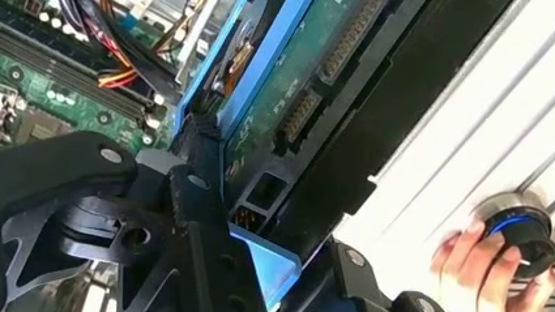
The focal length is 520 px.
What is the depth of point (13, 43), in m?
0.376
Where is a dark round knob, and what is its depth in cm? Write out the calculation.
Location: (515, 231)
Opposite edges: (493, 195), (548, 267)
Size in the image = √((548 - 493)² + (267 - 195)²) = 91 px
True size ≈ 7.6 cm
Depth = focal length × true size / size in the image = 520 × 7.6 / 91 = 43.4 cm
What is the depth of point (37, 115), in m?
0.419
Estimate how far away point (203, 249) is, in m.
0.090
